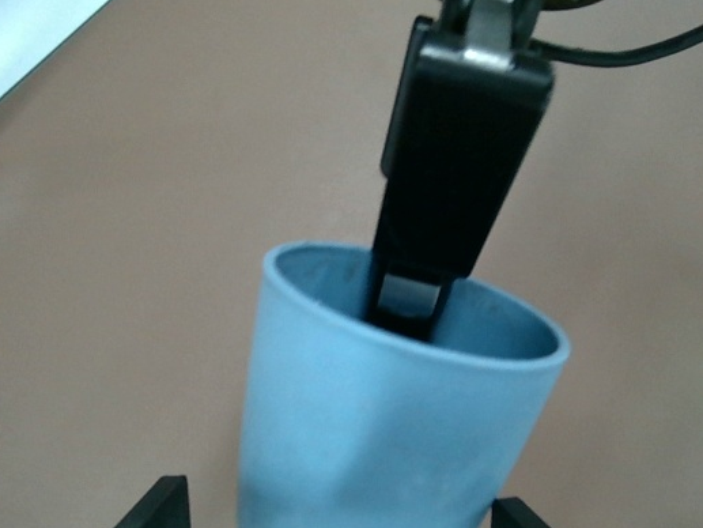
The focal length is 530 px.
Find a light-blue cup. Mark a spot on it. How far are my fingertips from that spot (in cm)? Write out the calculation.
Where the fingertips would meet: at (343, 510), depth ≈ 16.4 cm
Light-blue cup: at (382, 437), depth ≈ 12.9 cm
Ahead = object depth − fingertip depth = 12.9 − 16.4 = -3.5 cm
Right of the fingertips ≈ 1.2 cm
Down from the fingertips ≈ -3.1 cm
Total distance = √(ahead² + right² + down²) = √((-3.5)² + 1.2² + (-3.1)²) = 4.8 cm
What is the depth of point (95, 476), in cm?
53.4
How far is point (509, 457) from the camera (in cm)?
14.9
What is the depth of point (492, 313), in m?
0.18
